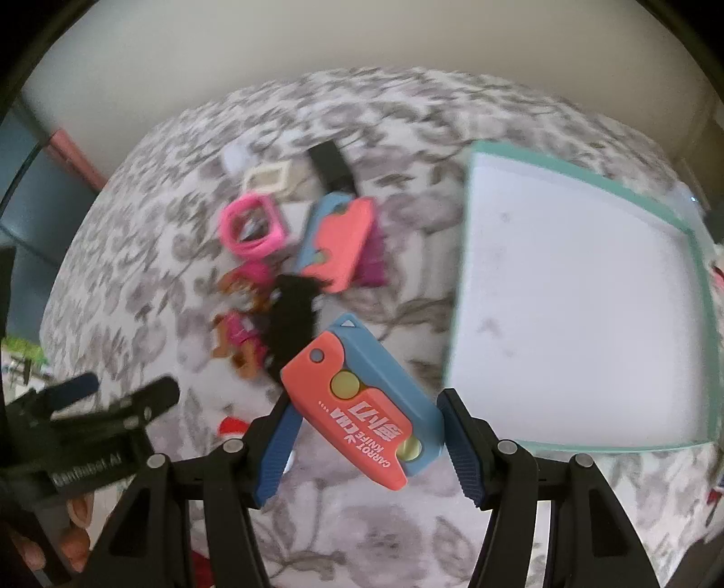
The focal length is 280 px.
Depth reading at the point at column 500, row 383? Roughly 159 mm
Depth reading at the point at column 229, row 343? Roughly 177 mm
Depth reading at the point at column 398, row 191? Roughly 223 mm
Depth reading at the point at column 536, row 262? Roughly 179 mm
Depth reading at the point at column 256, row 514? Roughly 153 mm
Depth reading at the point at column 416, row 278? Roughly 194 mm
